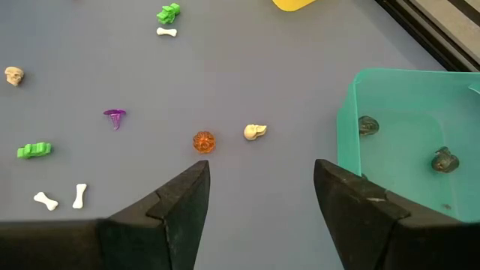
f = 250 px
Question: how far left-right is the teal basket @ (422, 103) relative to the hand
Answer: Roughly 18.0 cm right.

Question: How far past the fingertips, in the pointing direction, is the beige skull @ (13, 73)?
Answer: 20.4 cm or so.

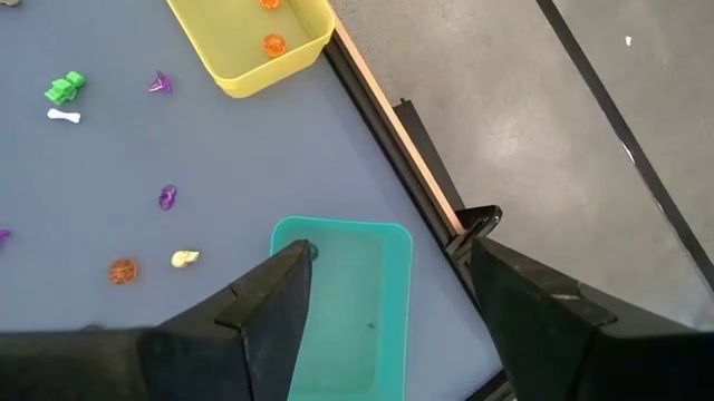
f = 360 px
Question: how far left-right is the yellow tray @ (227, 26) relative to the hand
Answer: Roughly 14.7 cm left.

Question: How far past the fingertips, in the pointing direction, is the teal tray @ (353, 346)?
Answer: 20.4 cm or so.

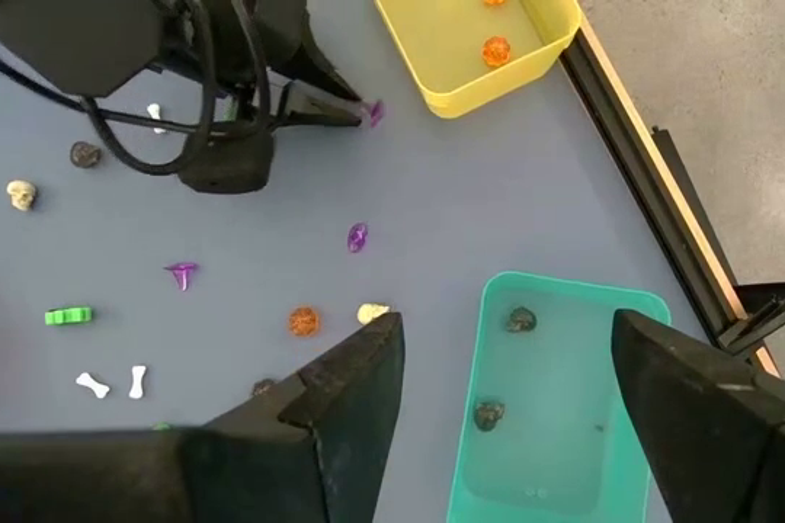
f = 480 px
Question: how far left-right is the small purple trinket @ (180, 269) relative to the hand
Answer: Roughly 23.8 cm left.

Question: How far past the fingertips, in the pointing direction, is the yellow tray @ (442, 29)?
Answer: 34.5 cm or so.

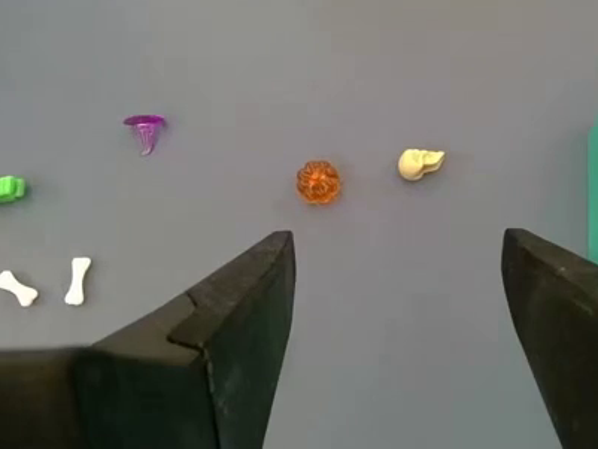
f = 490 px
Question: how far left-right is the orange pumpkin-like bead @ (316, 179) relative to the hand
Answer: Roughly 3.0 cm left.

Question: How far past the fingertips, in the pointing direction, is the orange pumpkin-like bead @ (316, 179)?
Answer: 14.6 cm or so.

